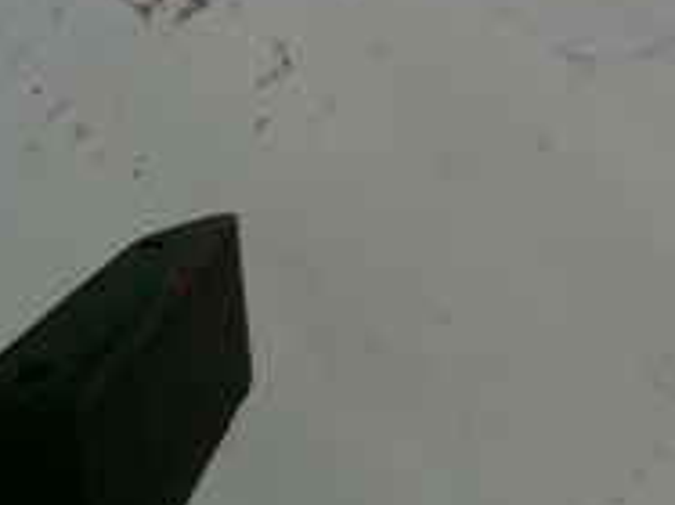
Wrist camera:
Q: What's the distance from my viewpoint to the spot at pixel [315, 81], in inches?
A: 10.7 inches
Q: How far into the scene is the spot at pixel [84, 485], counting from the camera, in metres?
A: 0.069 metres
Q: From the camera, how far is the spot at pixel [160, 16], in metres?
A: 0.287 metres
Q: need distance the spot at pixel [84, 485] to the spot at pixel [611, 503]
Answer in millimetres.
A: 217 millimetres
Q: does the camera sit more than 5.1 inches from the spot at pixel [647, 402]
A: Yep
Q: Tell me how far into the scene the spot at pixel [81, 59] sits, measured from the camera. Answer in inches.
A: 11.6 inches
